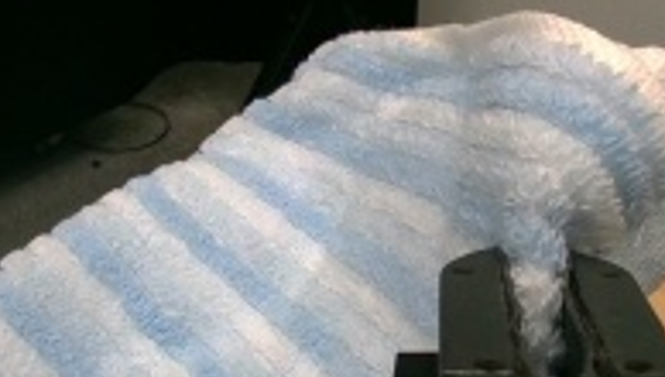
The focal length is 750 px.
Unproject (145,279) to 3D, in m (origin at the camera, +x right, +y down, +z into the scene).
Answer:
(-0.035, 0.018, 0.152)

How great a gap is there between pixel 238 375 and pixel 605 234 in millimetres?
68

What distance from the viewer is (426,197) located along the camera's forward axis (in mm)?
149

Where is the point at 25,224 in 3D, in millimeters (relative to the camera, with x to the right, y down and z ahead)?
(-538, 70, 1447)

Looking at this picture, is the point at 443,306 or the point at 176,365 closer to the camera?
the point at 443,306

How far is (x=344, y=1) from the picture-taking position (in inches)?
57.54

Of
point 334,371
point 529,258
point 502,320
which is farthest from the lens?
point 334,371

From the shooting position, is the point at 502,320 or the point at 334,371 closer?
the point at 502,320

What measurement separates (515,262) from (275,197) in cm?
7.4

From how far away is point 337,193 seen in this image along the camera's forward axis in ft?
0.549

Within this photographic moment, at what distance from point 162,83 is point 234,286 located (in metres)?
1.702

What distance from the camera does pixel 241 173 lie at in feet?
0.578

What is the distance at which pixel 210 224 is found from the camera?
0.166 m

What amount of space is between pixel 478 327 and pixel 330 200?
8.5 cm

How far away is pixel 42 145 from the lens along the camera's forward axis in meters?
1.619

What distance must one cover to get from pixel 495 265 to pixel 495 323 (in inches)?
0.77

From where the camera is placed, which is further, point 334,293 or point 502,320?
point 334,293

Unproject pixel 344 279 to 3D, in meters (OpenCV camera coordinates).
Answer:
(0.003, 0.018, 0.147)

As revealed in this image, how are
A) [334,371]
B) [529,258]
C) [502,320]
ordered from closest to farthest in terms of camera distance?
[502,320] → [529,258] → [334,371]

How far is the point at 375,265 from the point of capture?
0.147 meters

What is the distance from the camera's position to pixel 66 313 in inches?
5.57

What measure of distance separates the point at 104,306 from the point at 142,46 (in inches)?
55.80

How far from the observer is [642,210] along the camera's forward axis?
0.413 ft
